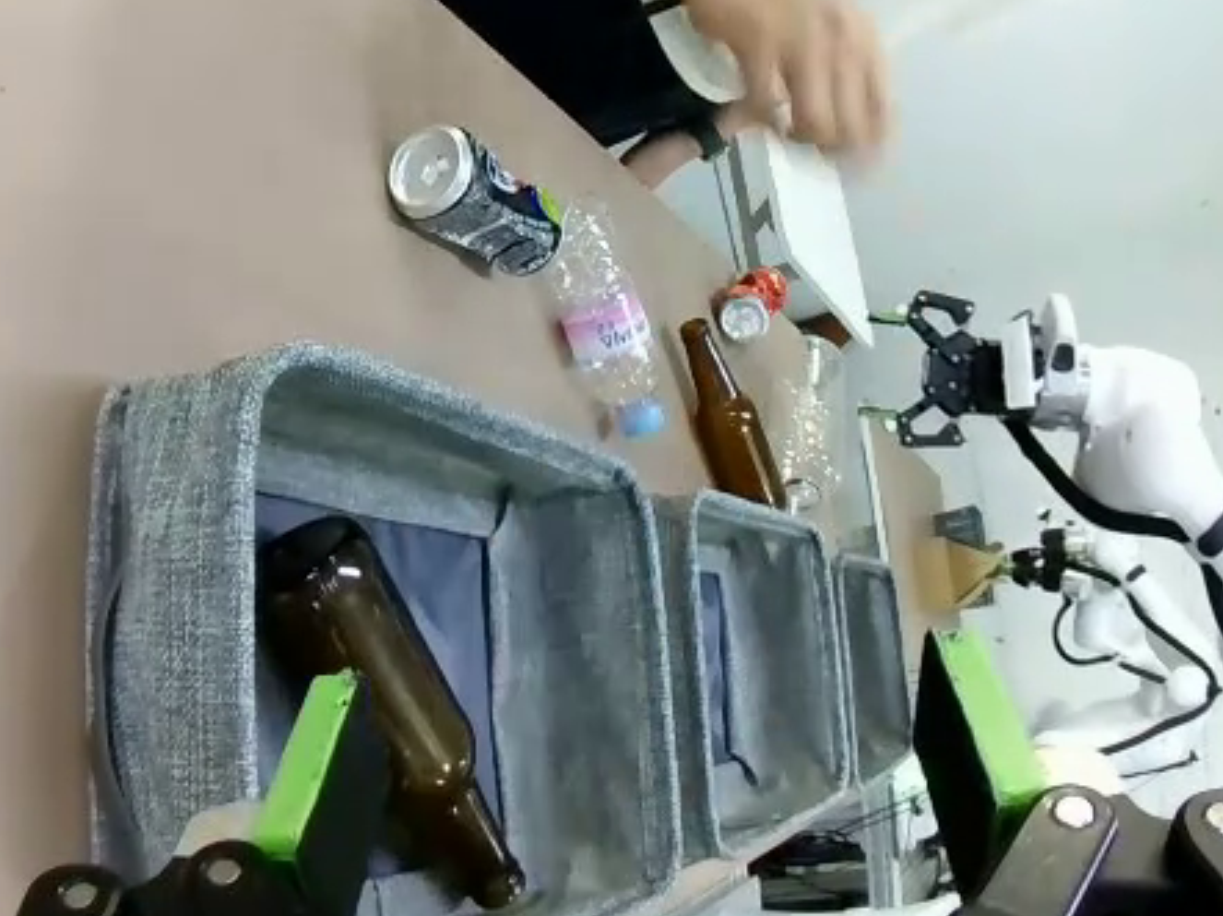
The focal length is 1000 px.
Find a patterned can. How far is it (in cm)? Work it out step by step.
Position in the image: (452, 186)
Endpoints: (443, 242), (502, 168)
Apparent size = √((502 - 443)² + (242 - 168)²) = 95 px
Physical size ≈ 5.1 cm
Depth = focal length × physical size / apparent size = 1000 × 5.1 / 95 = 53.7 cm
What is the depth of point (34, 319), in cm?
31.5
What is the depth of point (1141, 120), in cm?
296.2
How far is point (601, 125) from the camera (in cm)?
86.9
